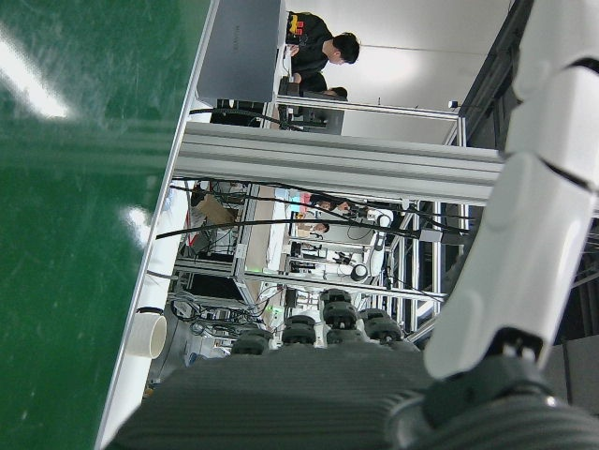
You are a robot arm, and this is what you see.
The difference in camera distance, pixel (x=102, y=371) minus pixel (x=571, y=425), is 201 mm.
The difference in camera distance, pixel (x=319, y=154) minus pixel (x=83, y=92), is 255 mm.
The difference in camera distance, pixel (x=141, y=74) minus pixel (x=74, y=437), is 38 mm.
The depth of pixel (x=99, y=215) is 237 mm.
The Euclidean distance from pixel (x=319, y=154) to pixel (x=141, y=74) measures 229 mm.
